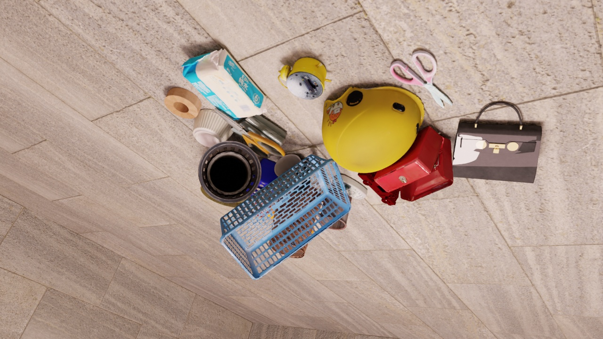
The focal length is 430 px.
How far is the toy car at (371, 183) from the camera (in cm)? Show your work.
Edge pixels: (358, 173), (396, 201)
True span ≈ 13.0 cm
Span in pixels = sqrt((396 - 358)^2 + (201 - 173)^2) = 47 px
Distance from the camera = focal length * true span / span in pixels = 430 * 13.0 / 47 = 118.9 cm
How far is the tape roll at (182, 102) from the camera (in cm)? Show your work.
Edge pixels: (166, 95), (199, 110)
True span ≈ 9.8 cm
Span in pixels = sqrt((199 - 166)^2 + (110 - 95)^2) = 36 px
Distance from the camera = focal length * true span / span in pixels = 430 * 9.8 / 36 = 117.1 cm
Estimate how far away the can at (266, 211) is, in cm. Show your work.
Edge pixels: (255, 192), (269, 219)
True span ≈ 9.4 cm
Span in pixels = sqrt((269 - 255)^2 + (219 - 192)^2) = 30 px
Distance from the camera = focal length * true span / span in pixels = 430 * 9.4 / 30 = 134.7 cm
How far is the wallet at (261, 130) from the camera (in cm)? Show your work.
Edge pixels: (240, 119), (281, 147)
True span ≈ 13.6 cm
Span in pixels = sqrt((281 - 240)^2 + (147 - 119)^2) = 50 px
Distance from the camera = focal length * true span / span in pixels = 430 * 13.6 / 50 = 117.0 cm
